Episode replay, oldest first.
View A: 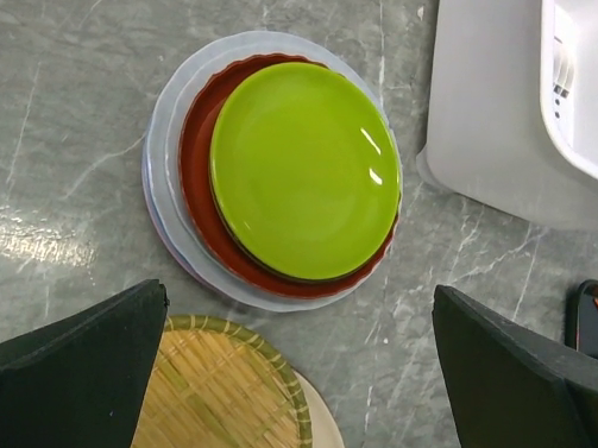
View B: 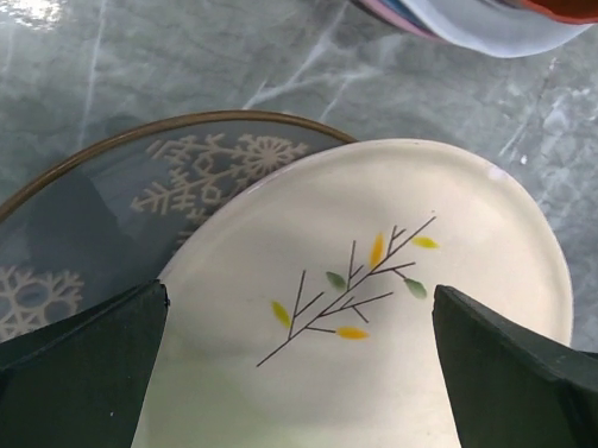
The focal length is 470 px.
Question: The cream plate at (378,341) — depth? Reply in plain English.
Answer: 8 inches, roughly.

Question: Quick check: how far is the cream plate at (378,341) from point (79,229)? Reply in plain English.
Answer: 5 inches or so.

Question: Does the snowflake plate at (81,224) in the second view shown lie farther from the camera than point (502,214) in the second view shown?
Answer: No

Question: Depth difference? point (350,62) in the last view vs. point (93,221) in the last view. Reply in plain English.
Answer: Around 2 inches, I think.

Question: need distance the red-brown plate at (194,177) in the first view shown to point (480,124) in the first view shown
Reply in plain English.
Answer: The distance is about 10 inches.

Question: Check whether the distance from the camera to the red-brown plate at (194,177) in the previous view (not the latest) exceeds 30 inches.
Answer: No

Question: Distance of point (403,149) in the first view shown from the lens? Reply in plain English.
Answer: 19 inches or so.

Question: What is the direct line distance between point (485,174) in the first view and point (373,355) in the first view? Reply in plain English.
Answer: That's roughly 8 inches.

